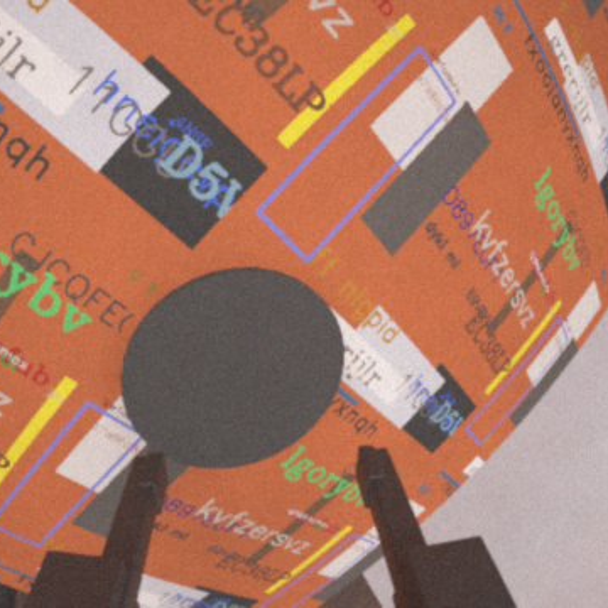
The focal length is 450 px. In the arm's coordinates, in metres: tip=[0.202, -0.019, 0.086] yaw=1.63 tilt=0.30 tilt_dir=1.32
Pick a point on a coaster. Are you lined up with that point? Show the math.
Coaster: pixel (232, 367)
Going straight down, the gripper lands at: (228, 394)
Error right in the picture ~ 0.003 m
Error up in the picture ~ 0.012 m
Picture right, in the arm's axes = (cos(yaw), sin(yaw)) = (cos(1.63), sin(1.63)) = (-0.059, 0.998)
Picture up, in the arm's axes = (-sin(yaw), cos(yaw)) = (-0.998, -0.059)
Move = error right * picture right + error up * picture up = 0.003 * (-0.059, 0.998) + 0.012 * (-0.998, -0.059) = (-0.012, 0.002) m
New position = tip + move = (0.202, -0.019) + (-0.012, 0.002) = (0.190, -0.017) m
Length of the move = sqrt((-0.012)**2 + 0.002**2) = 0.012 m
Lined up (within 0.02 m)? 0.012 < 0.02, so yes
